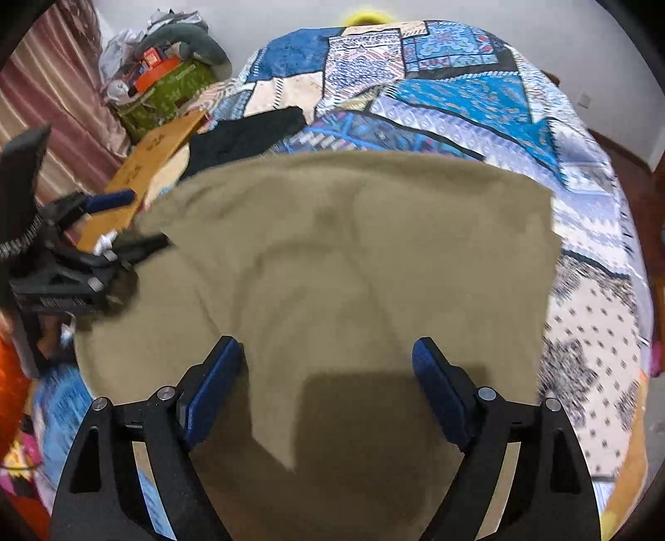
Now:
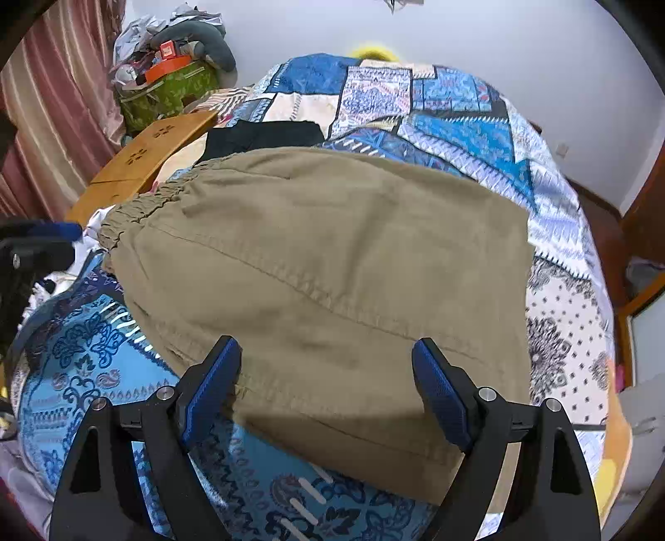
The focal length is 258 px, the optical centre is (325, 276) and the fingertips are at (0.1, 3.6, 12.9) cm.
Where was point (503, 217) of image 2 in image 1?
[518, 205]
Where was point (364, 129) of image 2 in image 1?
[329, 113]
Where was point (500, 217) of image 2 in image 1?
[513, 204]
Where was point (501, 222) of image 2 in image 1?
[516, 211]
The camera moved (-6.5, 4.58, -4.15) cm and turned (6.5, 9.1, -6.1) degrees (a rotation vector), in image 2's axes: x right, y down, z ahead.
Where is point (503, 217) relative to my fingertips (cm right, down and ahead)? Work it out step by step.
Match in image 1: (518, 205)
Lens distortion: too large to triangulate
Estimated depth ≈ 23.8 cm
Right of the camera ≈ 20.5 cm
Down from the camera ≈ -6.8 cm
From the fingertips = (right, down, depth) − fingertips = (20.5, -6.8, 23.8) − (0.1, 3.6, 12.9) = (20.4, -10.4, 10.9) cm
Is that point where the fingertips would close? no
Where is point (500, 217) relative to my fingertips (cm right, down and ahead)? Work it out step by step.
Match in image 1: (513, 204)
Lens distortion: too large to triangulate
Estimated depth ≈ 23.8 cm
Right of the camera ≈ 19.9 cm
Down from the camera ≈ -6.8 cm
From the fingertips = (right, down, depth) − fingertips = (19.9, -6.8, 23.8) − (0.1, 3.6, 12.9) = (19.8, -10.4, 10.9) cm
Is that point where the fingertips would close? no
